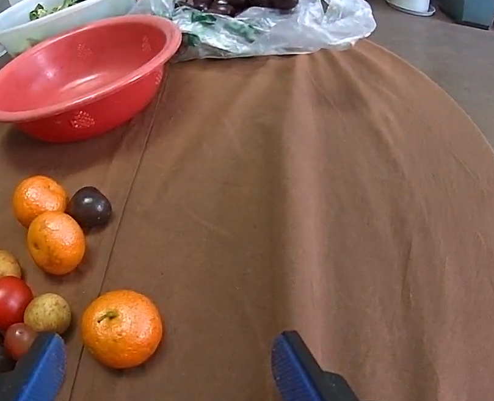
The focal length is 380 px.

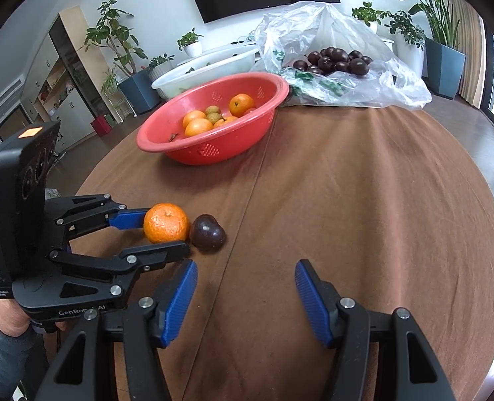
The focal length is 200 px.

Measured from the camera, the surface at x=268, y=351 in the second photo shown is 98 millimeters away.
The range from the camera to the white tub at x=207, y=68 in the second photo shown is 266 millimeters.
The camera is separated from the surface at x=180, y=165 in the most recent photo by 248 millimeters.
